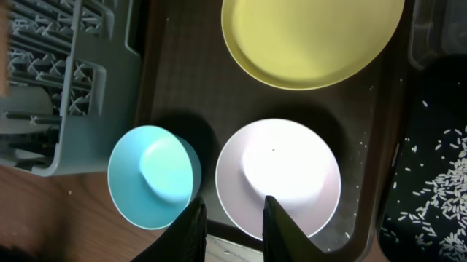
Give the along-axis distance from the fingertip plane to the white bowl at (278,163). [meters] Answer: 0.158
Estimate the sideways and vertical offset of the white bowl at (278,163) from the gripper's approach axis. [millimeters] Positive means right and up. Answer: 52, -75
